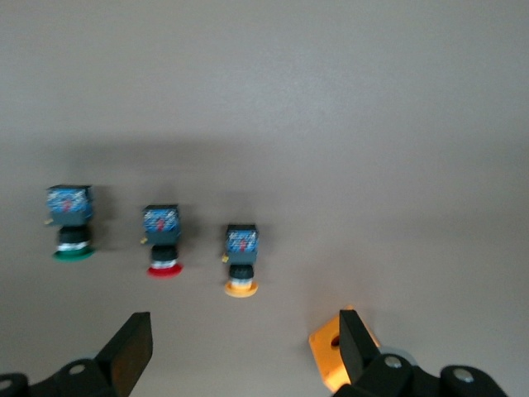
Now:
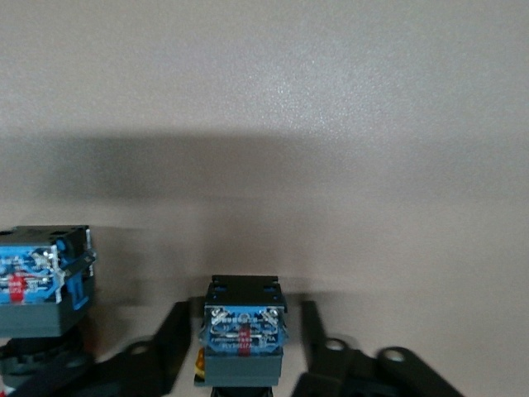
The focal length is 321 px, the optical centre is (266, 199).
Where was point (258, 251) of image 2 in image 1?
[248, 211]
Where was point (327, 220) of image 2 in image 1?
[276, 198]
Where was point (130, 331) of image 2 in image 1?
[193, 247]
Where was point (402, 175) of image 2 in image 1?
[307, 179]
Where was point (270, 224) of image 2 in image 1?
[253, 200]
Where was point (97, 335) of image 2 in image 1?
[179, 249]
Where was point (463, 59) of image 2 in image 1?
[328, 134]
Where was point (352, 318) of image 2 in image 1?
[289, 240]
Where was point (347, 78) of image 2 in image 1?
[282, 142]
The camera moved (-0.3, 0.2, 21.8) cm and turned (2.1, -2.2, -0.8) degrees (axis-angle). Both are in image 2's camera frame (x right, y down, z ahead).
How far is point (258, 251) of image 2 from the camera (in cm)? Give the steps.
Same point in image 1: (248, 211)
Lens distortion: small
Corrected for the turn = (248, 211) rotated by (-2.1, 2.2, 0.8) degrees = (260, 223)
Shift in y = 223 - 251 = -28 px
Pixels from centre = 223 - 199 = 24 px
Depth = (focal length × move down - pixels from centre × move ahead) / shift = (321 × 0.2 - 24 × 21.8) / (-28) = (64.2 - 523.2) / (-28) = -459 / (-28) = 16.4 cm
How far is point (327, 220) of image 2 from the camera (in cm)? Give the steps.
Same point in image 1: (276, 198)
Lens distortion: small
Corrected for the turn = (276, 198) rotated by (-2.1, 2.2, 0.8) degrees = (288, 210)
Shift in x = 288 - 327 = -39 px
Pixels from centre = 288 - 266 = 22 px
Depth = (focal length × move right - pixels from centre × move ahead) / shift = (321 × (-0.3) - 22 × 21.8) / (-39) = (-96.3 - 479.6) / (-39) = -575.9 / (-39) = 14.8 cm
